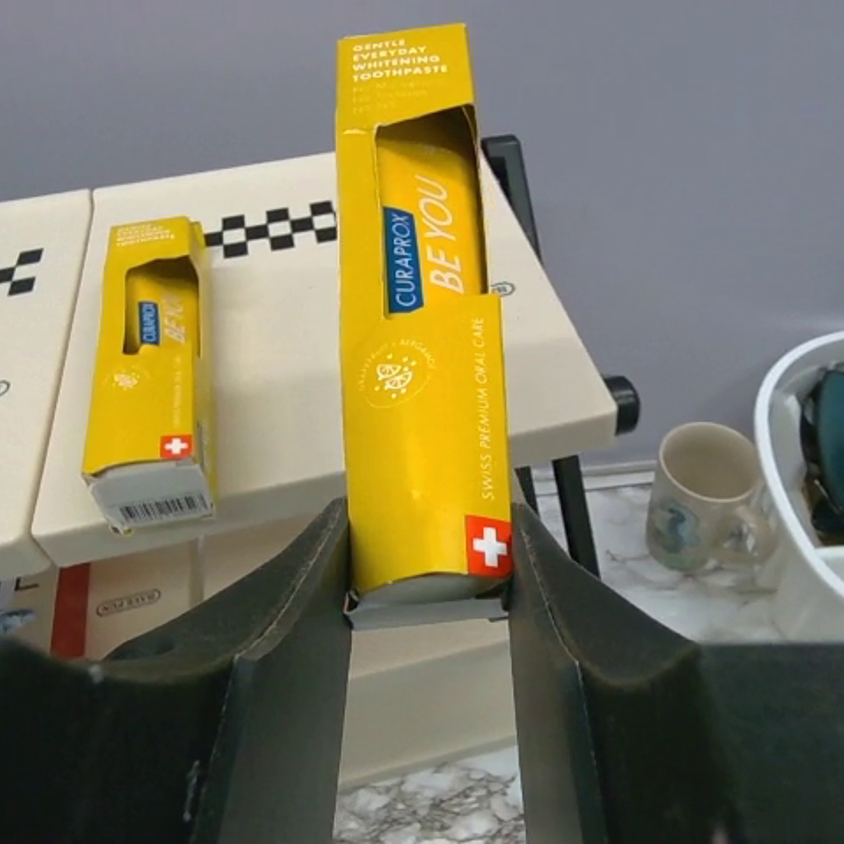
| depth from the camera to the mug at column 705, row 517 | 625 mm |
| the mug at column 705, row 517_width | 100 mm |
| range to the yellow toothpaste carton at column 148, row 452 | 223 mm |
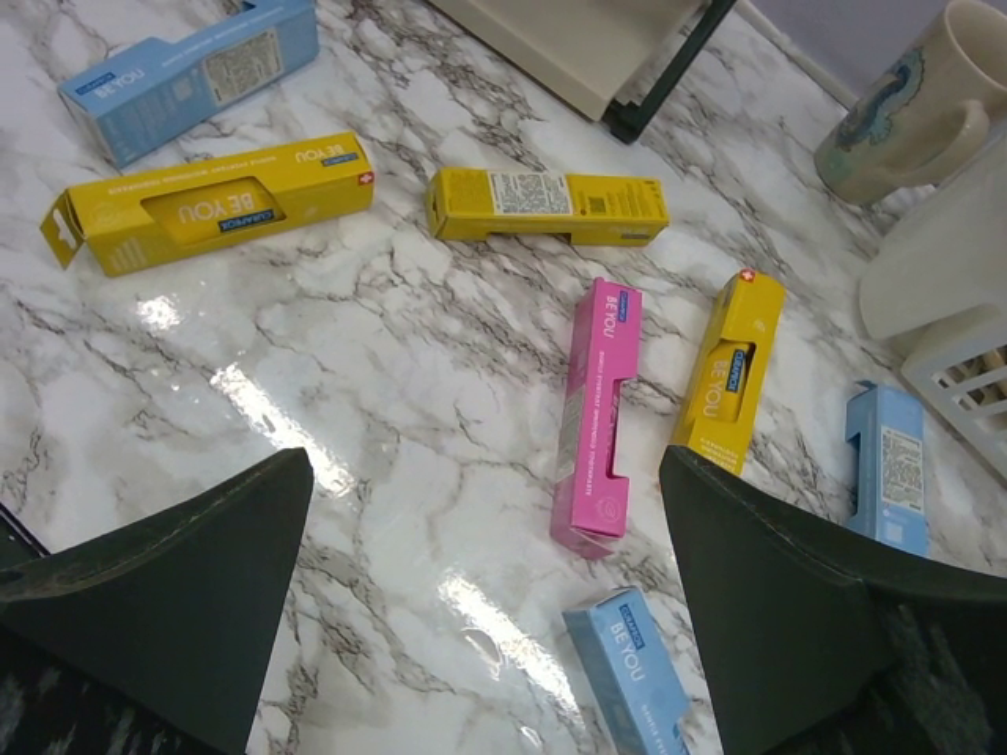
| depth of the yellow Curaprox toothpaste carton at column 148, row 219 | 323 mm |
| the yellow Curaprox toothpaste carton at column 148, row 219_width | 47 mm |
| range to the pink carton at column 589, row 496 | 335 mm |
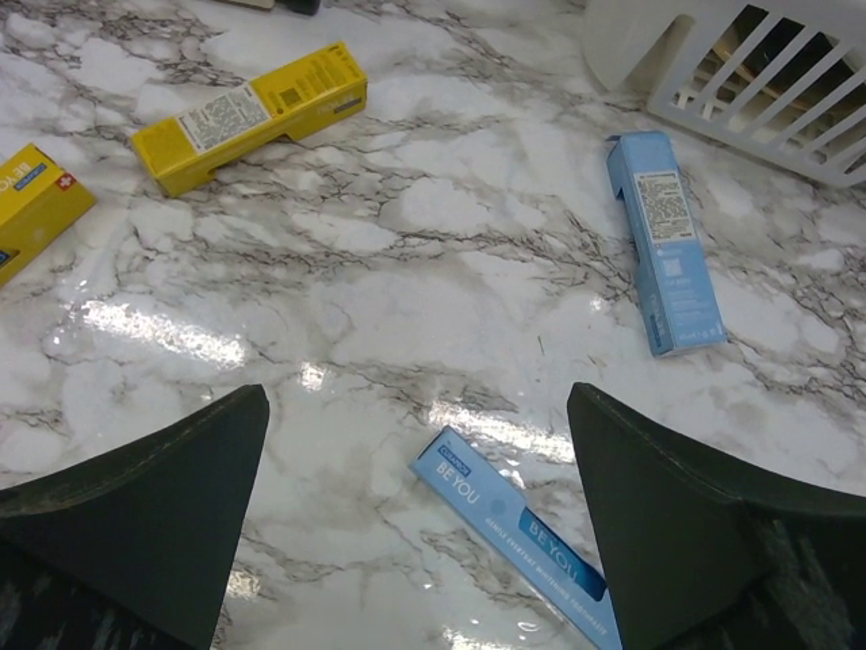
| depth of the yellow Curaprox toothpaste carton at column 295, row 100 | 359 mm |
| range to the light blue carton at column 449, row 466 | 304 mm |
